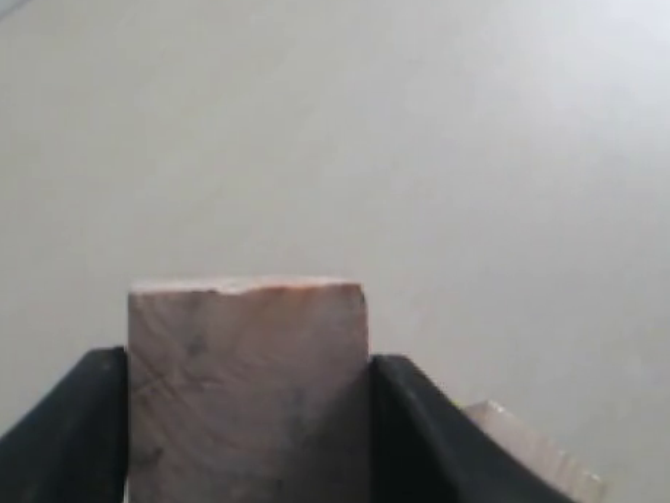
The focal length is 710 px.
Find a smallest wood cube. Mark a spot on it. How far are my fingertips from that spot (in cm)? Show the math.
Where the fingertips would meet: at (257, 405), depth: about 12.0 cm
Smallest wood cube: at (252, 391), depth: about 10.0 cm
Forward = object depth - fingertip depth = 10.0 - 12.0 = -2.0 cm
Right of the fingertips: about -0.1 cm
Down from the fingertips: about -0.7 cm
Straight-line distance = sqrt(forward^2 + right^2 + down^2) = sqrt((-2.0)^2 + (-0.1)^2 + (-0.7)^2) = 2.1 cm
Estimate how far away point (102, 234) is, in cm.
46.1
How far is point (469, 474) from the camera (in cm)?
8.1
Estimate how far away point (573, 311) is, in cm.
47.9
